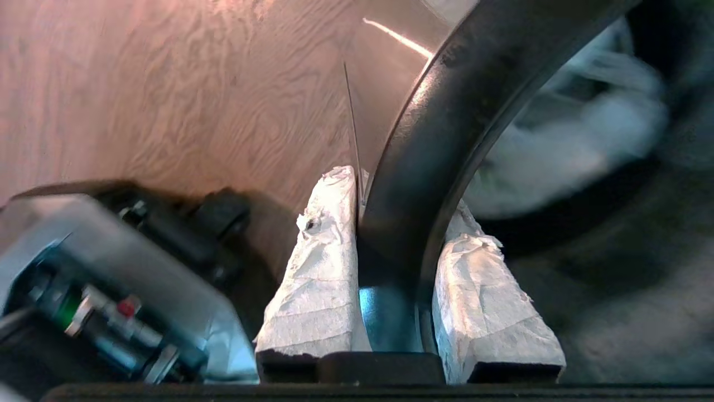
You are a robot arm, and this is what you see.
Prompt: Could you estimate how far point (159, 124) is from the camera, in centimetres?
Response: 66.7

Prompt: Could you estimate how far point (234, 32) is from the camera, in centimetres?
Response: 58.6

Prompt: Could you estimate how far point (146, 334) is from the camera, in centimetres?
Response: 51.2

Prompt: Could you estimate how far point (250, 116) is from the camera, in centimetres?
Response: 62.7

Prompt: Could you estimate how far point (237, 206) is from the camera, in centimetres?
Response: 65.4

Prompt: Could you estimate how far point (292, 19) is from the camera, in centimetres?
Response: 56.2

